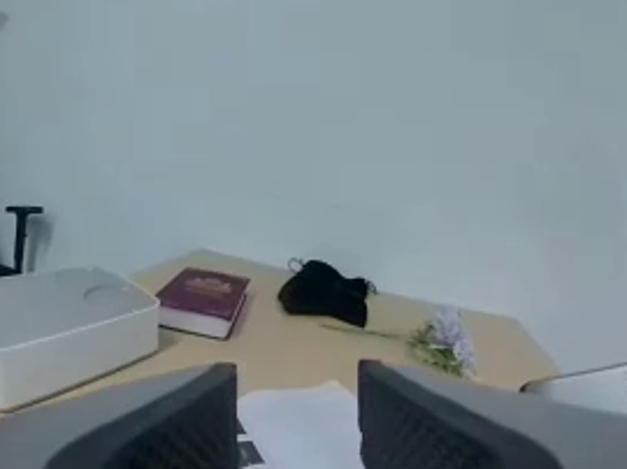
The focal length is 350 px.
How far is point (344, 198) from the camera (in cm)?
101.3
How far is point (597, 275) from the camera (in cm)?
82.6
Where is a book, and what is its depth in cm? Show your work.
Position in the image: (198, 300)
Edge pixels: (159, 292), (241, 310)
Apparent size = sqrt((241 - 159)**2 + (310 - 292)**2) = 84 px
True size ~ 15.9 cm
Distance from the camera = focal length * true size / apparent size = 350 * 15.9 / 84 = 66.2 cm
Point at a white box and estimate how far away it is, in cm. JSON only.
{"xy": [33, 337], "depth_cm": 33.0}
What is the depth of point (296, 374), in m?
0.518
